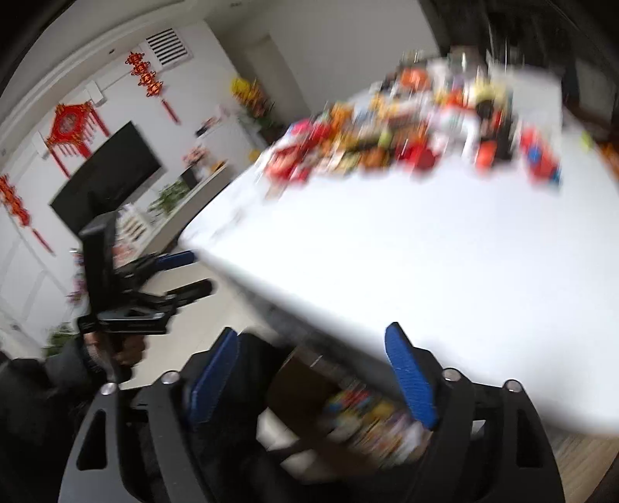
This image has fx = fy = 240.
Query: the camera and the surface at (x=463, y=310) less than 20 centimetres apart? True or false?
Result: True
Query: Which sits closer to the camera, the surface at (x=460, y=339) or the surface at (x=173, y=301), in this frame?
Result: The surface at (x=460, y=339).
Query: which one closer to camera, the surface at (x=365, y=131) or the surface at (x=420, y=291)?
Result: That's the surface at (x=420, y=291).
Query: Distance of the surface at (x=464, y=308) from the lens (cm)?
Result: I'd estimate 14.0 centimetres.
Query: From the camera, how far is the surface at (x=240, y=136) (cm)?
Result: Its depth is about 244.2 centimetres.
